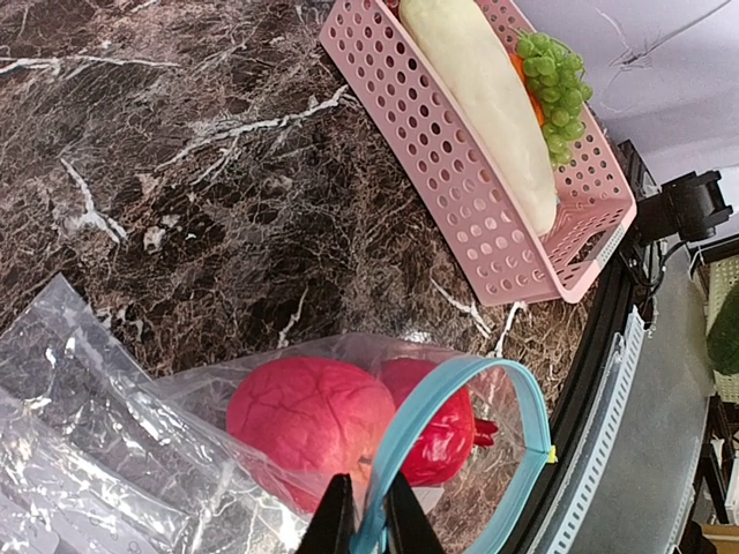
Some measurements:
Q: The zipper at (434, 390) is how far from the camera? In millimeters, please.
A: 96 mm
Q: Between the spot at (637, 532) and the spot at (45, 139), which is further from where the shot was taken?
A: the spot at (637, 532)
Q: Tell me how far into the scene the spot at (39, 420) sits, measured from the camera. In millimeters, please.
A: 154 mm
Q: Guess how far the spot at (565, 297) is from the lens. In millimeters, please.
A: 229 mm
